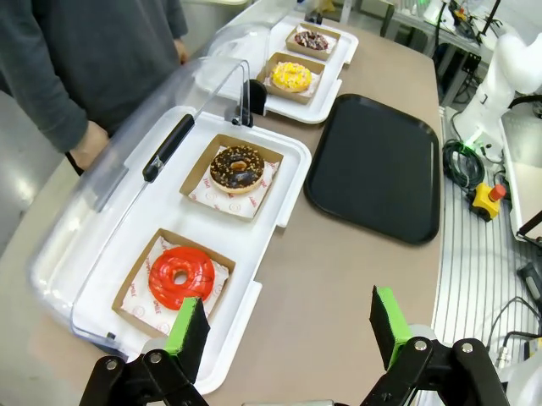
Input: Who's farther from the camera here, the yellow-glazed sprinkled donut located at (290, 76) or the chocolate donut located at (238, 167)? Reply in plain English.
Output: My answer is the yellow-glazed sprinkled donut.
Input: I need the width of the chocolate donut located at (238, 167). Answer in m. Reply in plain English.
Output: 0.089 meters or so.
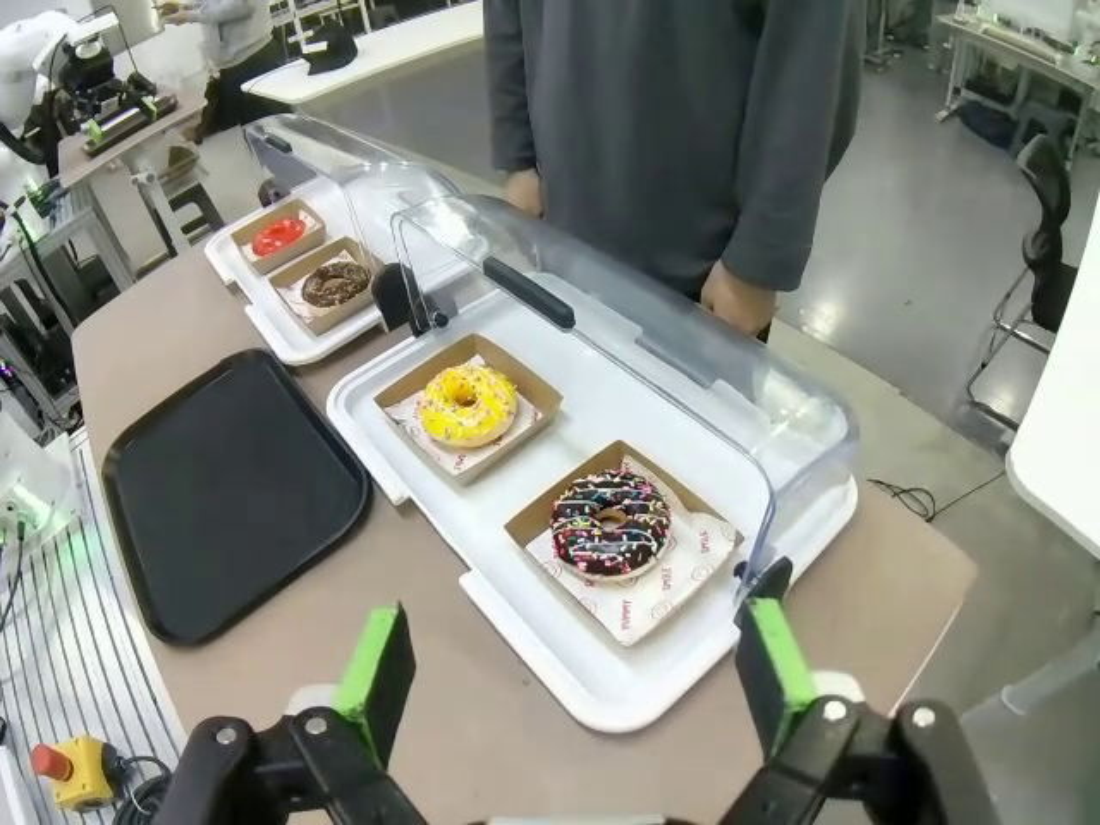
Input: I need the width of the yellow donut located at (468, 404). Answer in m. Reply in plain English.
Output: 0.091 meters or so.
